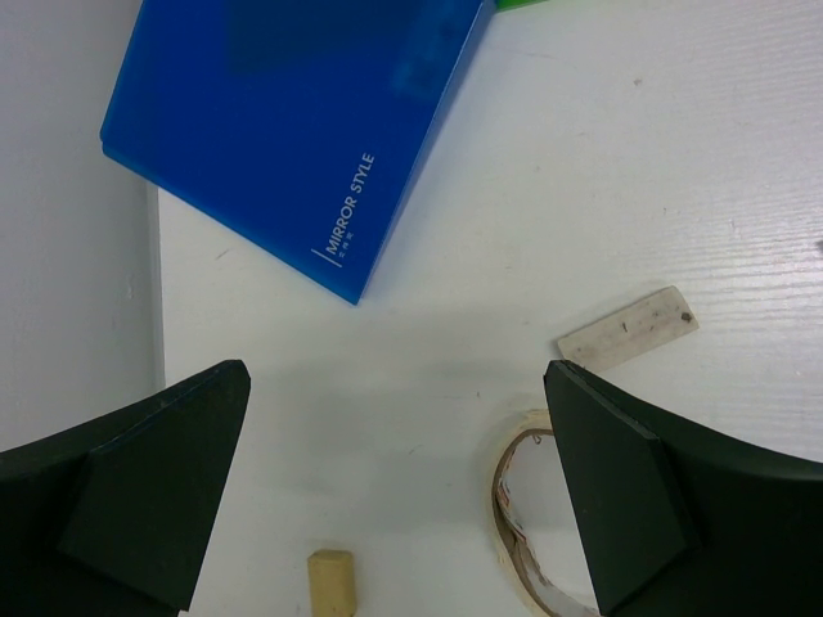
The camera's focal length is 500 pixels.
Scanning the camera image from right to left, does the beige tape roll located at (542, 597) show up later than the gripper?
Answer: No
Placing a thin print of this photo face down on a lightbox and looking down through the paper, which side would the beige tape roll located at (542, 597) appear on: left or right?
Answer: Left
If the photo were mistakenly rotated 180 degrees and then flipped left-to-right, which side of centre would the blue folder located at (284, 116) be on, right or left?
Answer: Left
